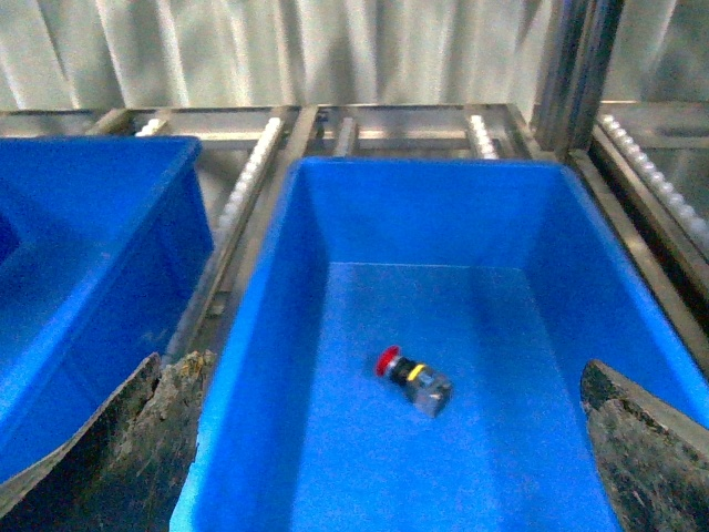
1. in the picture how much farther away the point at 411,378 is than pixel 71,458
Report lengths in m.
0.395
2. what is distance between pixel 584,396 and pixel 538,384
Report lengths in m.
0.433
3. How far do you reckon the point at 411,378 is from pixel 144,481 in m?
0.404
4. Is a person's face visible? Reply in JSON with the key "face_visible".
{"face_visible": false}
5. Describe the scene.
Blue bins sit on a metal frame with rows of rollers, and a pale curtain hangs behind. Dark, textured gripper fingers reach in from the left and right edges. One small object lies on the floor of the middle bin.
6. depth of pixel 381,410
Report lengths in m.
0.466
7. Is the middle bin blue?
Yes, the middle bin is blue.
